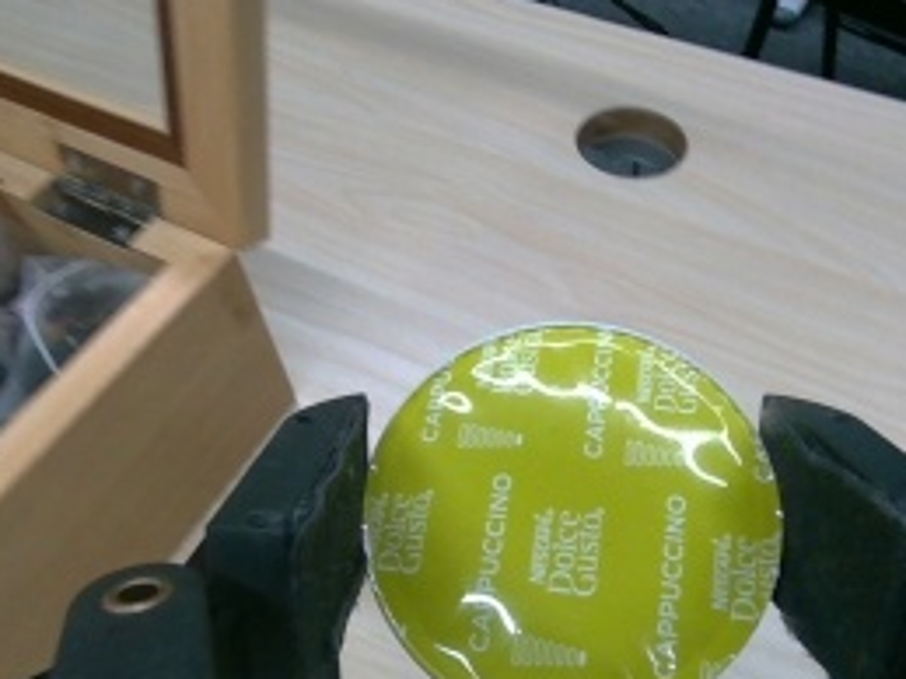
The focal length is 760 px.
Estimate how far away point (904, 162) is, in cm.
33.1
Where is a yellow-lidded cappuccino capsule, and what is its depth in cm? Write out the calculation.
Position in the image: (571, 512)
Edge pixels: (369, 526), (778, 526)
Span in pixels = 778 - 369 = 409 px
Actual span ~ 4.5 cm
Depth = focal length * actual span / span in pixels = 760 * 4.5 / 409 = 8.4 cm
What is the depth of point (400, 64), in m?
0.373
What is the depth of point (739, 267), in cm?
29.7
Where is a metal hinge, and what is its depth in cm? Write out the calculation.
Position in the image: (103, 197)
Edge pixels: (89, 228), (114, 170)
Span in pixels = sqrt((114 - 89)**2 + (228 - 170)**2) = 63 px
Actual span ~ 1.8 cm
Depth = focal length * actual span / span in pixels = 760 * 1.8 / 63 = 21.7 cm
